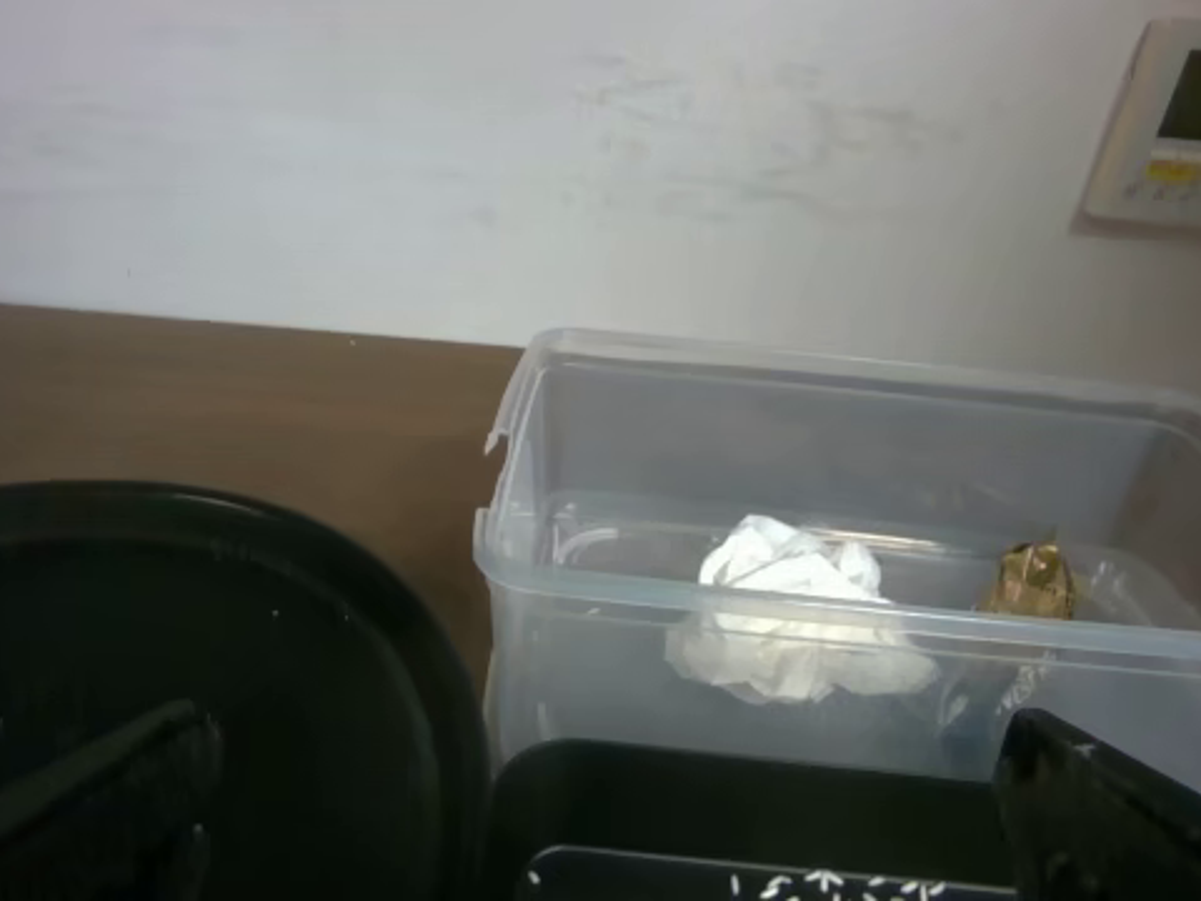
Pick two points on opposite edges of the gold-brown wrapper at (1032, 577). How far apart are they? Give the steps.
True span: about 3.3 cm
Endpoints: (1000, 574), (1074, 582)
Apparent span = sqrt((1074 - 1000)^2 + (582 - 574)^2) = 74 px
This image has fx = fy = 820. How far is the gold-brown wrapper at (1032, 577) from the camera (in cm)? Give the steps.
Distance = focal length * true span / apparent span = 820 * 3.3 / 74 = 36.6 cm
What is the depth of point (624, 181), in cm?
56.5
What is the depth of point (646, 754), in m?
0.255
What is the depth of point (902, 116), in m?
0.543
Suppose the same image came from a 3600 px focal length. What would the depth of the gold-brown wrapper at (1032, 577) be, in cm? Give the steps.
Distance = focal length * true span / apparent span = 3600 * 3.3 / 74 = 160.5 cm
